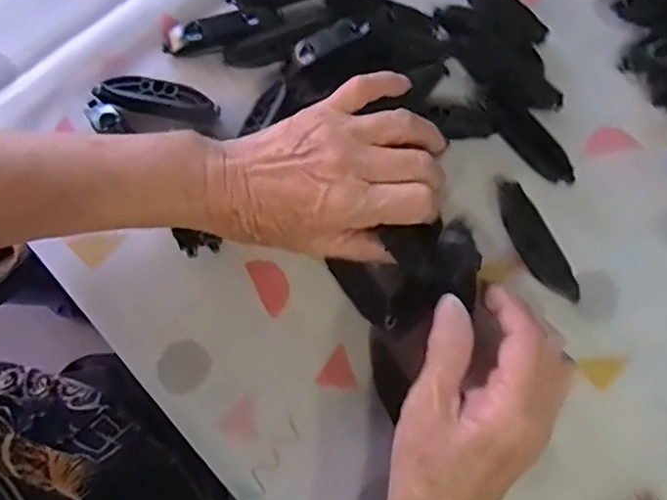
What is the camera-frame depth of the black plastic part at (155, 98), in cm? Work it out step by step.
Edge pixels: (93, 88), (219, 116)
Physical size across the view ≈ 8.6 cm
Size in the image = sqrt((219 - 93)^2 + (116 - 88)^2) = 129 px
Focal length ≈ 600 px
Depth = focal length * physical size / size in the image = 600 * 8.6 / 129 = 40.0 cm
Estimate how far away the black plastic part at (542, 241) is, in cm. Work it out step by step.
Edge pixels: (498, 177), (570, 302)
Physical size across the view ≈ 9.0 cm
Size in the image = sqrt((570 - 498)^2 + (302 - 177)^2) = 144 px
Depth = focal length * physical size / size in the image = 600 * 9.0 / 144 = 37.5 cm
